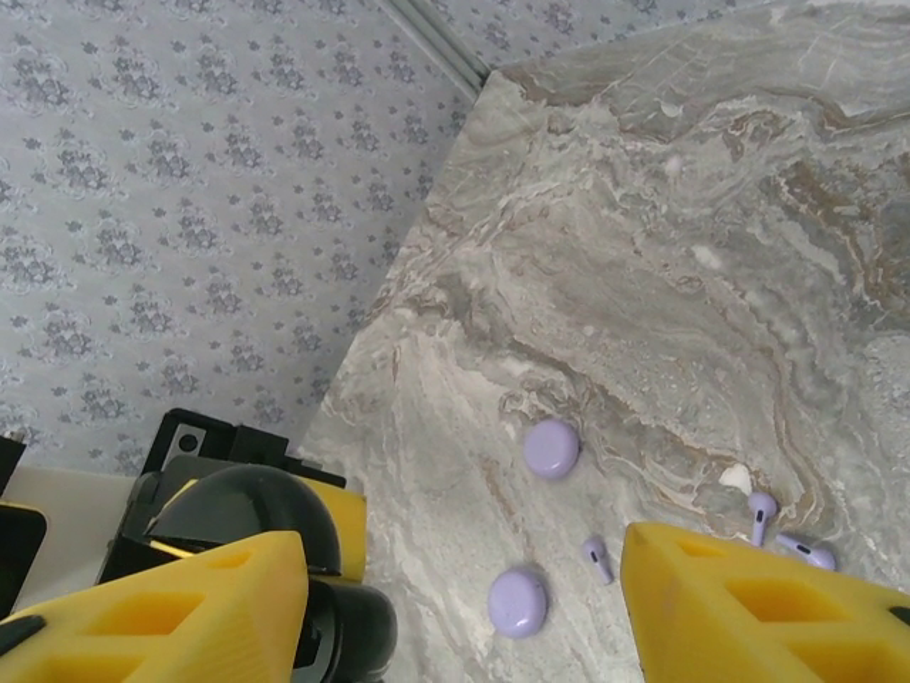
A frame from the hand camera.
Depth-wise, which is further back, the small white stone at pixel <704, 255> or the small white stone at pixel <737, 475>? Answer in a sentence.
Looking at the small white stone at pixel <704, 255> and the small white stone at pixel <737, 475>, the one further back is the small white stone at pixel <704, 255>.
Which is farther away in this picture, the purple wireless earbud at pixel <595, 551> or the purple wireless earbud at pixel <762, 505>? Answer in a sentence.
Of the purple wireless earbud at pixel <595, 551> and the purple wireless earbud at pixel <762, 505>, the one farther from the camera is the purple wireless earbud at pixel <595, 551>.
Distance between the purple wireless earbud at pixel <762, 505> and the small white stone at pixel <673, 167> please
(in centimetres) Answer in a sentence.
From the purple wireless earbud at pixel <762, 505> to the small white stone at pixel <673, 167> it is 31.0 centimetres.
